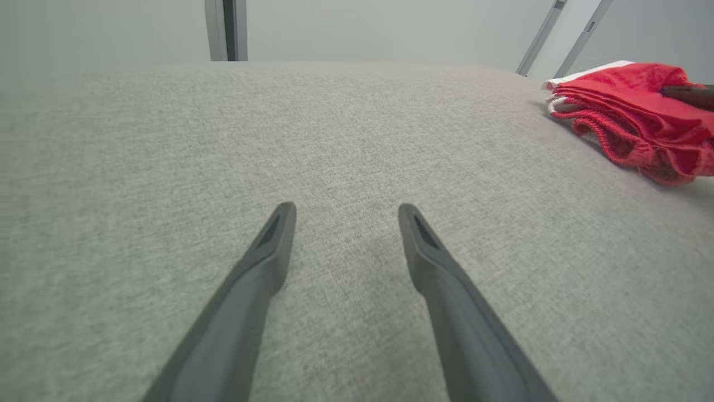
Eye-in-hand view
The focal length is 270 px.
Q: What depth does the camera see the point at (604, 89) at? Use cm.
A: 24.6
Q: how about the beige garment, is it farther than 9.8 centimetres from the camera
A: Beige garment not visible.
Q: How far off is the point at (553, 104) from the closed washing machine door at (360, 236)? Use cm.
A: Not in the image.
